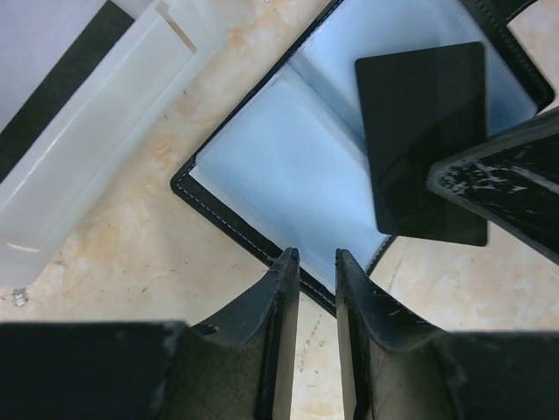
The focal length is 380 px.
Prompt: Find the depth of the surface at (365, 247). Give it in mm. No need to be exact. Use a full sentence.
Response: The surface at (365, 247) lies at roughly 192 millimetres from the camera.

Prompt: How far is the surface at (121, 229) from where the picture was taken, in mm? No need to be exact. Use a full sentence.
Response: Looking through the camera, the surface at (121, 229) is about 174 millimetres away.

Prompt: From the camera's point of view, is the surface at (300, 30) more than 100 millimetres away? Yes or no?
Response: Yes.

Prompt: Would you say the surface at (373, 72) or the surface at (44, 236) is farther from the camera? Use a full sentence.
Response: Ranking the surface at (373, 72) and the surface at (44, 236) by depth, the farther comes out as the surface at (373, 72).

